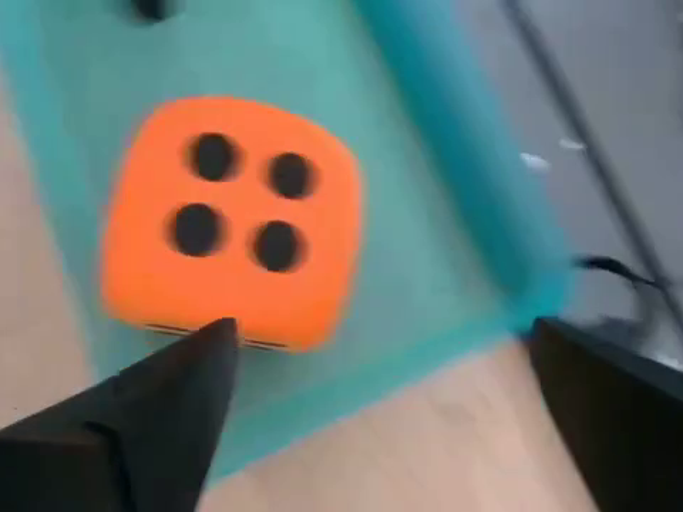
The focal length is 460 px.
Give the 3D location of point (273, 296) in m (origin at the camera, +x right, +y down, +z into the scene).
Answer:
(-0.021, 0.013, 0.149)

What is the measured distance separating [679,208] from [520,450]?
222 millimetres

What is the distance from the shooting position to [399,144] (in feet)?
0.924

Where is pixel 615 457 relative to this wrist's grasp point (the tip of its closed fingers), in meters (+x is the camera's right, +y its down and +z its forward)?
(0.037, 0.014, -0.028)

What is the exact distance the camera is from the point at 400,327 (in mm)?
257

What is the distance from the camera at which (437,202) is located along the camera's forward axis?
0.281 meters

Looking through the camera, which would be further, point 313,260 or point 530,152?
point 530,152

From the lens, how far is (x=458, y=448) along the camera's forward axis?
25.4cm

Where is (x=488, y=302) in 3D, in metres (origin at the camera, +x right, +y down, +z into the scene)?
(0.086, 0.027, 0.277)

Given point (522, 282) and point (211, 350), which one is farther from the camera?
point (522, 282)

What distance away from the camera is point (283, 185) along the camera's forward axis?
157mm

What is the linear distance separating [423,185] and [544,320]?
0.600 ft

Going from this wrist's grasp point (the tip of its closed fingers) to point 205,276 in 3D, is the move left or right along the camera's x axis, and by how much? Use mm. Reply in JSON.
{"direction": "left", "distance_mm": 51}

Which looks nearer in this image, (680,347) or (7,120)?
(7,120)

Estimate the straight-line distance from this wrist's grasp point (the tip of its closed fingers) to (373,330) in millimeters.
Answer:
144

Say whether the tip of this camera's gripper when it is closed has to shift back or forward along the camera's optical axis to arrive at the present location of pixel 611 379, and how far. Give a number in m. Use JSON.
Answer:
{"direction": "back", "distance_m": 0.028}

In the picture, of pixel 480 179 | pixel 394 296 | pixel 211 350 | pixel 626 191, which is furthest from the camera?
pixel 626 191

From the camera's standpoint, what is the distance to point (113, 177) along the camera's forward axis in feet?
0.754

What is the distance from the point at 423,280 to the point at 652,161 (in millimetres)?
219

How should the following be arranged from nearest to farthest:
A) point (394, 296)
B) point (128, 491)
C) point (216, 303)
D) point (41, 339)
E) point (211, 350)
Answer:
point (128, 491) < point (211, 350) < point (216, 303) < point (41, 339) < point (394, 296)

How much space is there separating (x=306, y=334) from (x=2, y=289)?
0.149 m

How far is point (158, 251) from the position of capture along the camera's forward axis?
5.53 inches

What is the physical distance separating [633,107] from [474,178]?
0.544 ft

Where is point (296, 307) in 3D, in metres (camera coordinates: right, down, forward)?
(-0.014, 0.017, 0.151)

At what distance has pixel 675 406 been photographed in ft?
0.223

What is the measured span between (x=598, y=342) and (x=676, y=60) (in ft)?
1.330

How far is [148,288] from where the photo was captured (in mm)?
138
